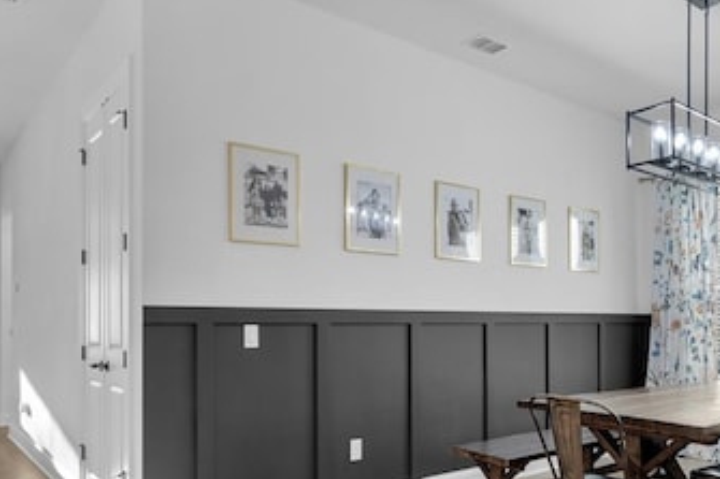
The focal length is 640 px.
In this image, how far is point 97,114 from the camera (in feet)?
13.1

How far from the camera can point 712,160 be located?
11.9ft

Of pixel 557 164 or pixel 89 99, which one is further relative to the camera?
pixel 557 164

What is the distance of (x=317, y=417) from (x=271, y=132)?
5.38 ft

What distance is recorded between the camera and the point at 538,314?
16.2 ft

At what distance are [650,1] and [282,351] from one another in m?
2.90

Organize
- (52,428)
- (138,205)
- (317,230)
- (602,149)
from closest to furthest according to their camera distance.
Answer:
(138,205) → (317,230) → (52,428) → (602,149)

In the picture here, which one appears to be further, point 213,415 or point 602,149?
point 602,149

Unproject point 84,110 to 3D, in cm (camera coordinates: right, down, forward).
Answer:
(-173, -79, 427)

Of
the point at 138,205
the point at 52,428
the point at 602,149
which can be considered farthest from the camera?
the point at 602,149

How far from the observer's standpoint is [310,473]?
3576mm

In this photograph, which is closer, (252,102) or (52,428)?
(252,102)

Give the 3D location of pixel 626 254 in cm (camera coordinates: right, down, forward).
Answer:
(245, 15, 577)

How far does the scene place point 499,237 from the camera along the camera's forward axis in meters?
4.78

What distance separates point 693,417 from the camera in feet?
8.92

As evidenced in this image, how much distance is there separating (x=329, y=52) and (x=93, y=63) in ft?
4.79

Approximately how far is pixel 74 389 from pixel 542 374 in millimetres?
3405

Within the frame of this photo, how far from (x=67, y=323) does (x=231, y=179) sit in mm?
1950

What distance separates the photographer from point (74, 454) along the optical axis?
414 centimetres

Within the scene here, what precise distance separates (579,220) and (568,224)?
15 cm

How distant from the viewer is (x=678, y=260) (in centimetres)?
529

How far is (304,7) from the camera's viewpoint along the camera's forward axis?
3.92 metres

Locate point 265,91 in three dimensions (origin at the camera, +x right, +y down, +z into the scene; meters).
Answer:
(-0.51, -0.80, 3.70)
